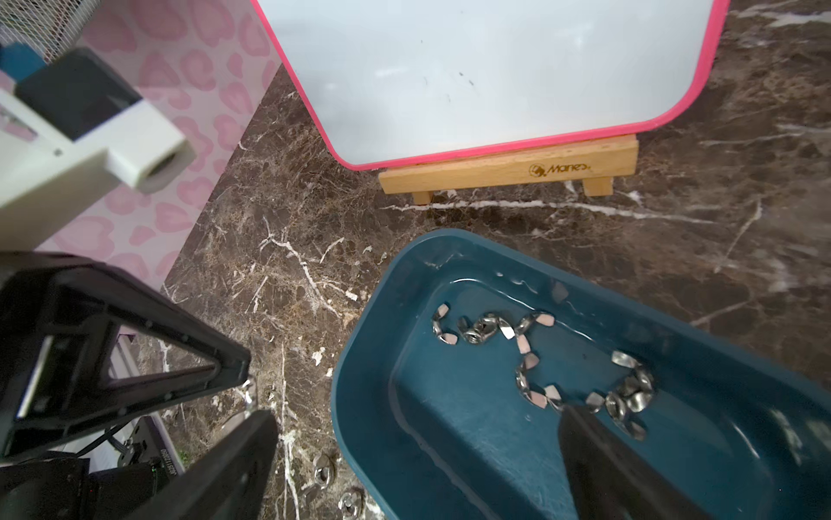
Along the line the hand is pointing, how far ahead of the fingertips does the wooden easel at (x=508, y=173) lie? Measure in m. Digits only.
0.156
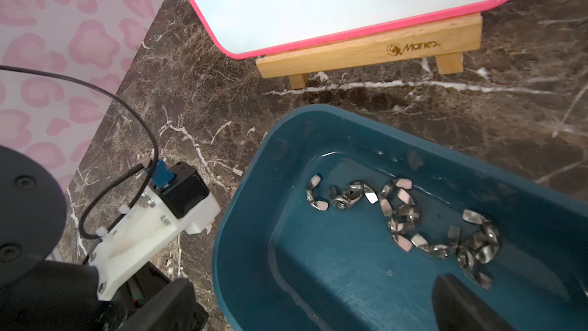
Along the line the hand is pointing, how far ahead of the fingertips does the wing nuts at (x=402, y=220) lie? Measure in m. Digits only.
0.093
